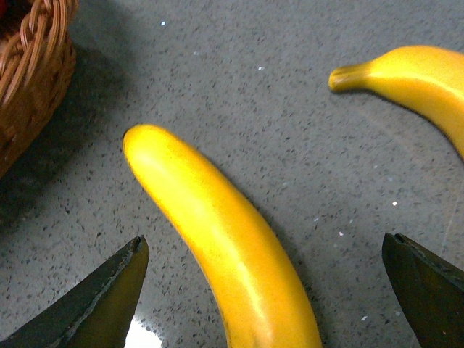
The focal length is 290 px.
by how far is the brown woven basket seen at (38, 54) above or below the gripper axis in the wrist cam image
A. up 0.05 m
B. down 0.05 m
A
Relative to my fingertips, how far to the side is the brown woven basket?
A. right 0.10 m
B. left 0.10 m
B
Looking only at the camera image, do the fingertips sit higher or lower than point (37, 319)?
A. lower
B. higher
B
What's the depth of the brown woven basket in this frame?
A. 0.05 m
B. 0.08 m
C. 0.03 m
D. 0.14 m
D
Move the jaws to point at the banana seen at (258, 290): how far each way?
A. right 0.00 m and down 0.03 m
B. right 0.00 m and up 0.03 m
A
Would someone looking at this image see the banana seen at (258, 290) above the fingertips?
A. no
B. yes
A
